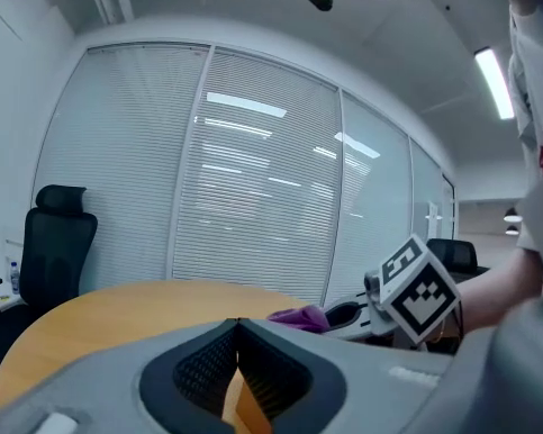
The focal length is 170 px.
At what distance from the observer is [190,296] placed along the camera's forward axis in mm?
595

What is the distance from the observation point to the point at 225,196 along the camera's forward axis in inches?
39.51

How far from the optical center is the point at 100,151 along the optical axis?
2.385 ft

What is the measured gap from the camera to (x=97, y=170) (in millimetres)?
718

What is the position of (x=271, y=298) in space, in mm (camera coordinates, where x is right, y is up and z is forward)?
(8, -387, 755)

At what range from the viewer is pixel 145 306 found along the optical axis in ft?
1.38

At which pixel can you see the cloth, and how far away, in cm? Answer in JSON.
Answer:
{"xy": [297, 315], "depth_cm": 19.5}

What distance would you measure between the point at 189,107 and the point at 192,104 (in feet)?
0.11

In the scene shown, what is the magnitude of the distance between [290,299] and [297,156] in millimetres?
934

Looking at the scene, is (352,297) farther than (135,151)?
No

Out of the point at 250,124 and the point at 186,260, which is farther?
the point at 250,124

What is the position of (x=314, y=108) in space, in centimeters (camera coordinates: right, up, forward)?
(36.7, 88.4, 129.6)

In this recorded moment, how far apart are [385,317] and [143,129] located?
1328 mm

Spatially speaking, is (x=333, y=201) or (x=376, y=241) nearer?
(x=333, y=201)

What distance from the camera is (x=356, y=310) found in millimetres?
199

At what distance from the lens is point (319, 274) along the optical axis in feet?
4.04

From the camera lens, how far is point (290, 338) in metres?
0.07

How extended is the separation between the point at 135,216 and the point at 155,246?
224mm
